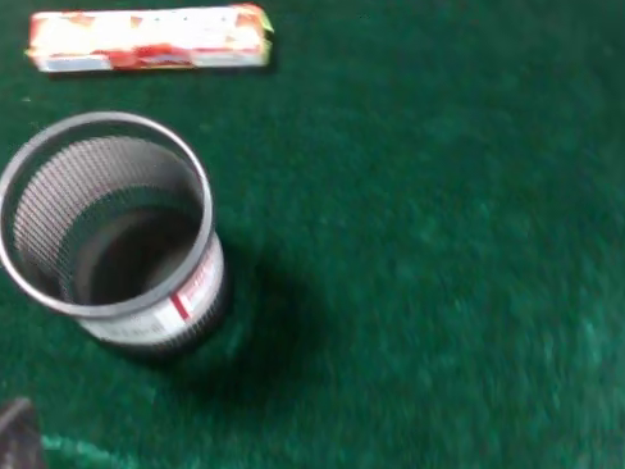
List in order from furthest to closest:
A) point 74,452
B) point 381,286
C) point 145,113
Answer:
point 145,113
point 381,286
point 74,452

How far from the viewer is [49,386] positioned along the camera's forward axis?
38.5cm

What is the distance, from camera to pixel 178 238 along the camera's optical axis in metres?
0.40

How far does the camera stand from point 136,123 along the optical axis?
1.084 feet

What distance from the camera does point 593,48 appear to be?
1.497 feet

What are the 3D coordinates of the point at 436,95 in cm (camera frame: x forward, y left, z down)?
(44.4, -7.0, -7.9)

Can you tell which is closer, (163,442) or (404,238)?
(163,442)

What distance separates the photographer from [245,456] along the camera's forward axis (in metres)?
0.38

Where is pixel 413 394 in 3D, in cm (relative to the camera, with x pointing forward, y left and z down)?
(38.6, -5.0, 7.9)

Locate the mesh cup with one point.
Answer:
(112, 238)

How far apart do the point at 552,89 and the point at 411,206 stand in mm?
110

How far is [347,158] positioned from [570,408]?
173mm

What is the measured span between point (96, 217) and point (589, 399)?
260 millimetres

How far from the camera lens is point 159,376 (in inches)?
15.26

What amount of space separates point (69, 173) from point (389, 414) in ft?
0.62

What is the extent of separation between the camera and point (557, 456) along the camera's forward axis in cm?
37.7

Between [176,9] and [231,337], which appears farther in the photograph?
[176,9]

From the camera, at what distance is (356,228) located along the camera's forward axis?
416 mm
